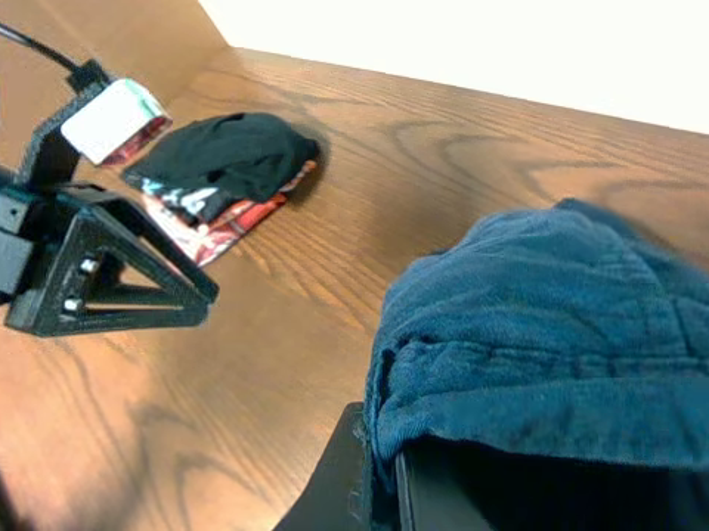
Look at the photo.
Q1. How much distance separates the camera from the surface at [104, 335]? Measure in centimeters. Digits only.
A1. 68.9

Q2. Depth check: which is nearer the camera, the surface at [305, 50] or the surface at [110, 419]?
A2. surface at [110, 419]

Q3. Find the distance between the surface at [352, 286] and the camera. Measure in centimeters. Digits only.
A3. 55.0

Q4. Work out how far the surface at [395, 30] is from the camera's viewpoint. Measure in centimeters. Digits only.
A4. 64.6

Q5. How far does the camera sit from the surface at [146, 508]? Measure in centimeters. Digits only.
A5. 50.6

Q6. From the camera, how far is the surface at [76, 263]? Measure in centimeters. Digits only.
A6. 23.7

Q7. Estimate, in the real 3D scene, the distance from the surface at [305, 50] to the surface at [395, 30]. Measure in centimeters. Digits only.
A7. 26.3

